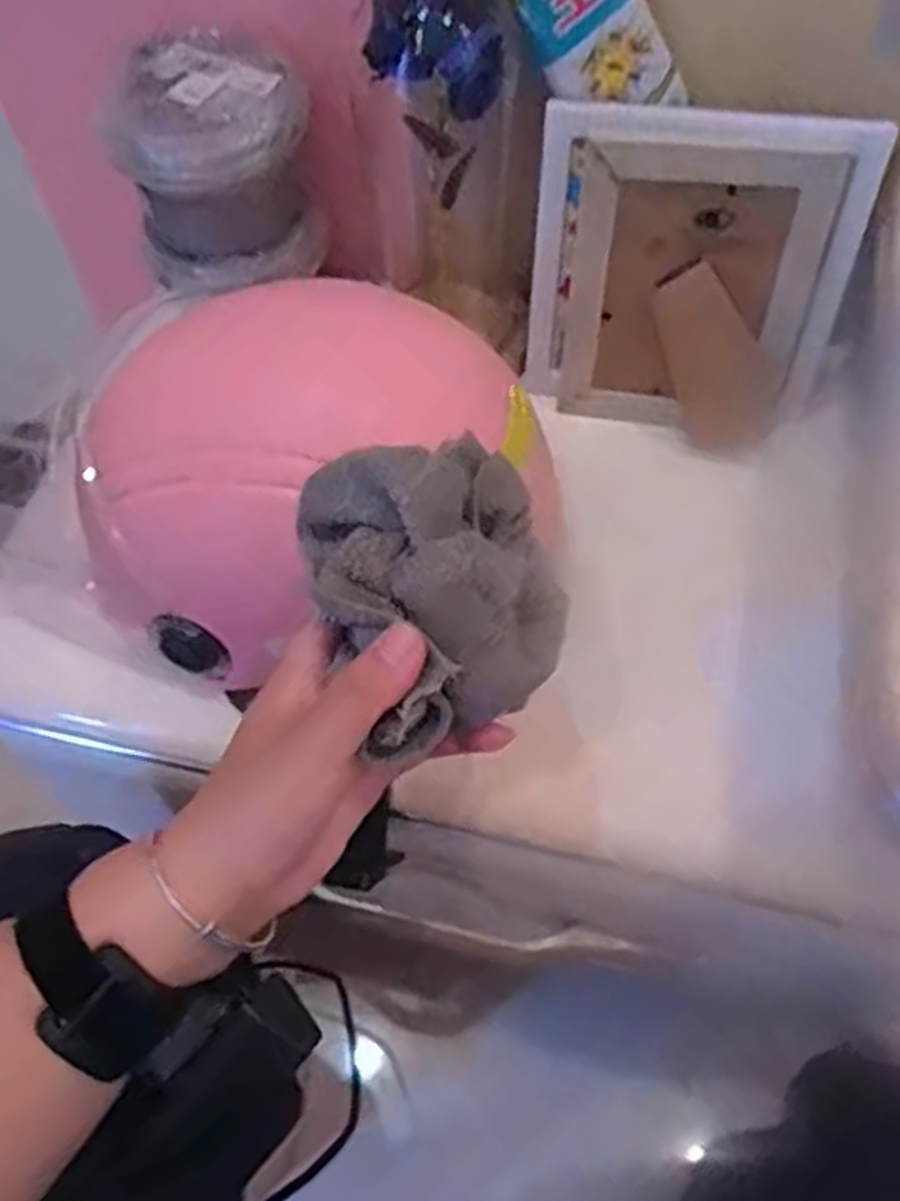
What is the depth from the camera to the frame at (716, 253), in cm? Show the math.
Edge pixels: (534, 239), (864, 239)
Actual size across the view: about 18.2 cm
Size in the image = 864 - 534 = 330 px
Focal length: about 960 px
Distance from the camera = focal length * actual size / size in the image = 960 * 18.2 / 330 = 52.9 cm
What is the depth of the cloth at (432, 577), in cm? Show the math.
Edge pixels: (379, 447), (471, 732)
Actual size across the view: about 10.5 cm
Size in the image = sqrt((471 - 379)^2 + (732 - 447)^2) = 299 px
Distance from the camera = focal length * actual size / size in the image = 960 * 10.5 / 299 = 33.7 cm
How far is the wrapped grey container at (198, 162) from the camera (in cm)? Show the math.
Edge pixels: (212, 28), (212, 294)
Actual size across the view: about 15.1 cm
Size in the image = 294 - 28 = 266 px
Distance from the camera = focal length * actual size / size in the image = 960 * 15.1 / 266 = 54.5 cm
